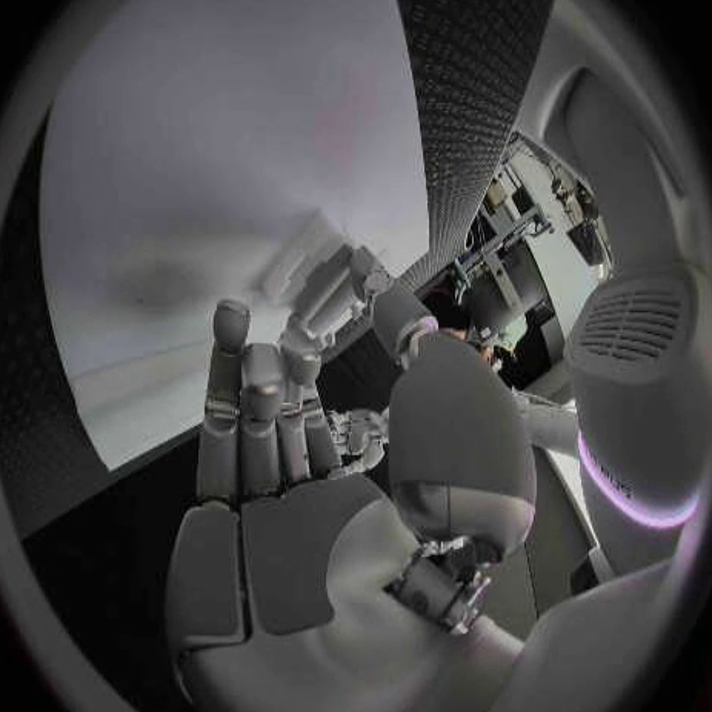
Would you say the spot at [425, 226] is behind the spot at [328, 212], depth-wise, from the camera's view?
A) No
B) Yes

B

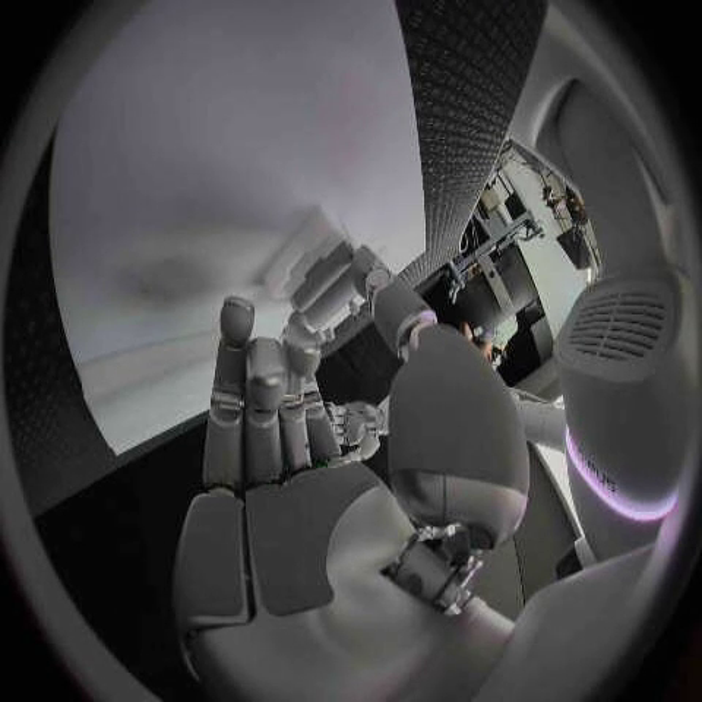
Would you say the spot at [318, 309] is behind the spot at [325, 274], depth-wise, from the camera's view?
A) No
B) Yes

B

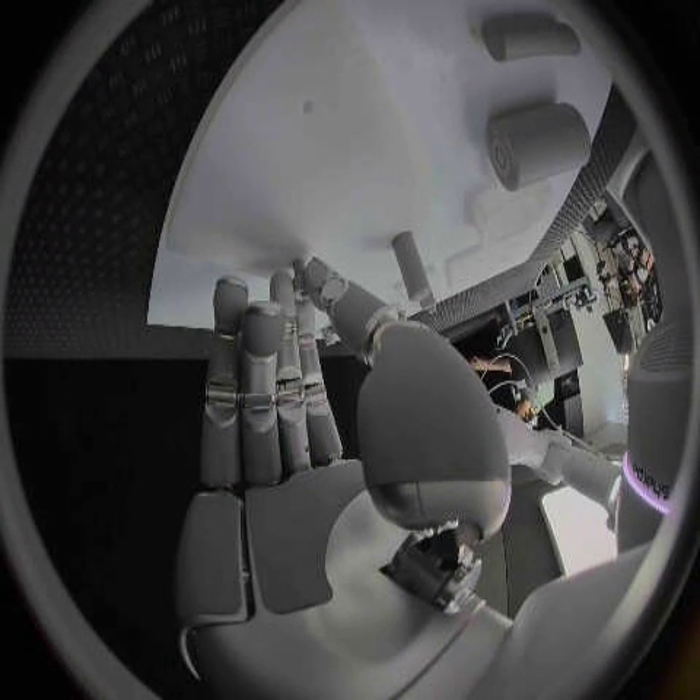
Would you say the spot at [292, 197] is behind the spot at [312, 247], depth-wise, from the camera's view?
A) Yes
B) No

B

